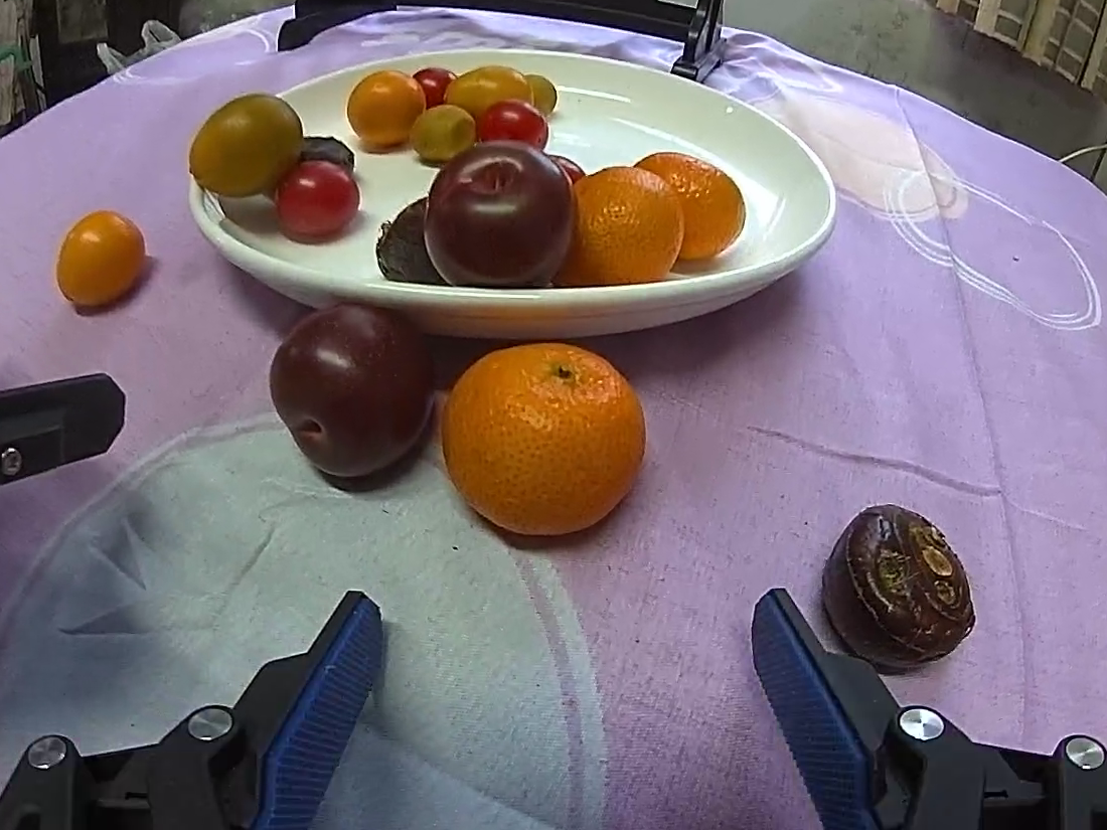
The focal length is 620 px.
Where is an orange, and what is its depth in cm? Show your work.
Pixel: (540, 423)
Edge pixels: (442, 439), (644, 439)
Size in the image = 644 - 442 = 202 px
Actual size ≈ 4.4 cm
Depth = focal length · actual size / size in the image = 620 · 4.4 / 202 = 13.5 cm
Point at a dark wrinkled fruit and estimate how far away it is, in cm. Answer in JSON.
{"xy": [401, 251], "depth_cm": 16.9}
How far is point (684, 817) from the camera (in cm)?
10.5
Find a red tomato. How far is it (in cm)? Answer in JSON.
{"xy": [512, 119], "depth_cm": 23.8}
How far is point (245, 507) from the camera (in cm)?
14.1
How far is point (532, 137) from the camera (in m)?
0.24
